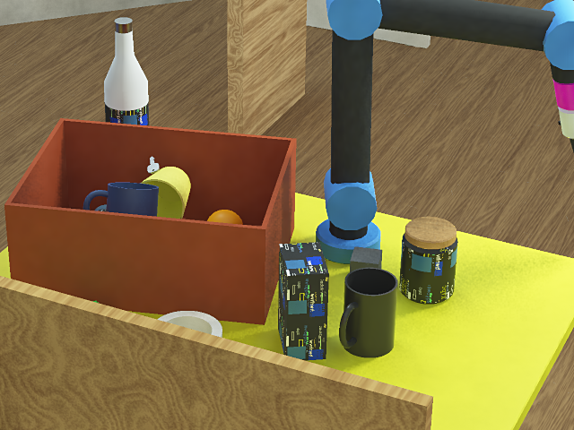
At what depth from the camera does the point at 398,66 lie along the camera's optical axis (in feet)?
15.99

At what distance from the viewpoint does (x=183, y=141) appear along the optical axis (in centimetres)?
256.1

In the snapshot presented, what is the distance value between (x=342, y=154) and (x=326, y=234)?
6.19 inches

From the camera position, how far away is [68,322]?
5.926ft

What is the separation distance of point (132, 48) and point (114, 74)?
0.05 meters

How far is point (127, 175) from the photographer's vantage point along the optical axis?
2610mm

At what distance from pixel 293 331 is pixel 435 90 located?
2.57 metres

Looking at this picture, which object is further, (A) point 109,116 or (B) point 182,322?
(A) point 109,116

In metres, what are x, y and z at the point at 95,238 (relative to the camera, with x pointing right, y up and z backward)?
(-0.289, -0.036, -2.332)

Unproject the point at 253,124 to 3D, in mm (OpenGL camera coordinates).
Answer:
(-95, 258, -4367)

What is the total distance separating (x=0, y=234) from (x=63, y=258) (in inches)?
64.06

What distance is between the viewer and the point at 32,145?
4367mm

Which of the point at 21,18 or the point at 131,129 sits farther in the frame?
the point at 21,18

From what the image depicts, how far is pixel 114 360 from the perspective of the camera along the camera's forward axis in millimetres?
1803

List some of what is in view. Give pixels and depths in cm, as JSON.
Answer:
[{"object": "box", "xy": [303, 300], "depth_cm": 222.7}, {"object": "mug", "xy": [369, 313], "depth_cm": 225.0}]

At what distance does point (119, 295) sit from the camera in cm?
237.6

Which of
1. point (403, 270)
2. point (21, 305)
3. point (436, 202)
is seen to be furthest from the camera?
point (436, 202)

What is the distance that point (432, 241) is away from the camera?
236.1cm
